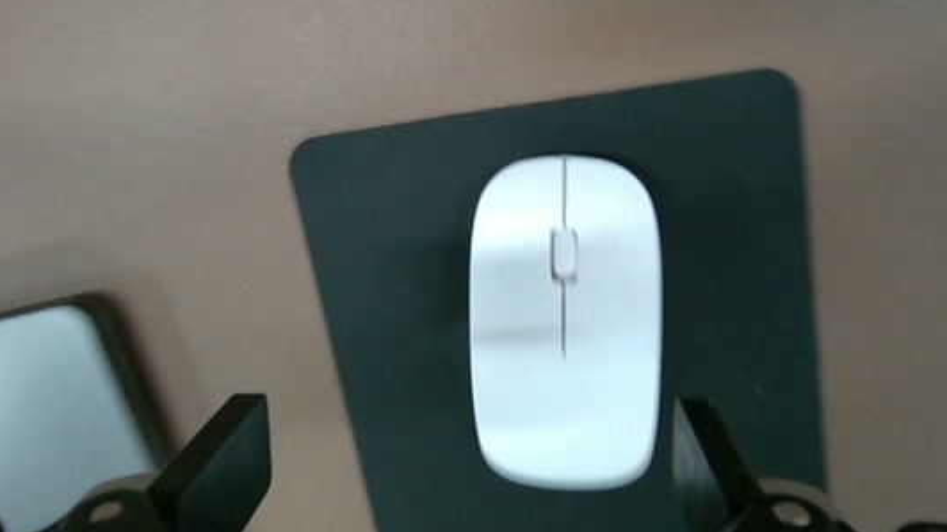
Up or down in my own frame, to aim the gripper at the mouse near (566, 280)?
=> In the gripper's own frame, the vertical direction toward the mouse near (566, 280) is up.
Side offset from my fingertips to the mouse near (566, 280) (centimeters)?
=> 2.5 cm to the right to line up with the mouse near (566, 280).
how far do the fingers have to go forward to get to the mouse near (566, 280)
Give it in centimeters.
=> That'd be 3.5 cm.
